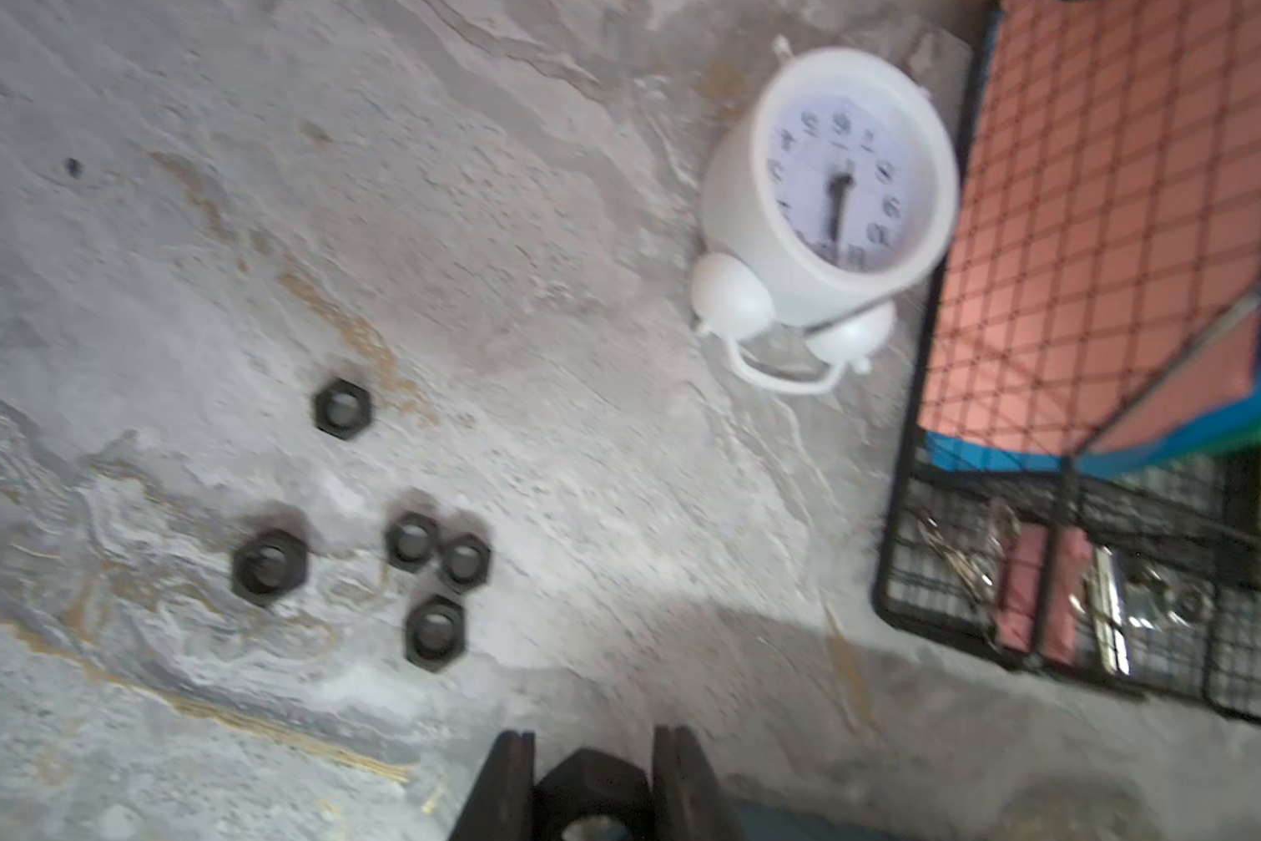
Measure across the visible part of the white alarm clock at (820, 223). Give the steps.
True size ≈ 8.7 cm
Edge pixels: (710, 162), (921, 278)
Apparent size = √((921 − 710)² + (278 − 162)²) = 241 px
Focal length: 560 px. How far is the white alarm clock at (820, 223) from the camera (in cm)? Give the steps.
Depth = focal length × true size ÷ apparent size = 560 × 8.7 ÷ 241 = 20.2 cm
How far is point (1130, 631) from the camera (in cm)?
25.3
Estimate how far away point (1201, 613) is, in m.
0.265
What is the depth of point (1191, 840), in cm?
26.1
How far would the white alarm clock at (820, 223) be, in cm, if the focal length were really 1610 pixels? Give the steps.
Depth = focal length × true size ÷ apparent size = 1610 × 8.7 ÷ 241 = 58.1 cm
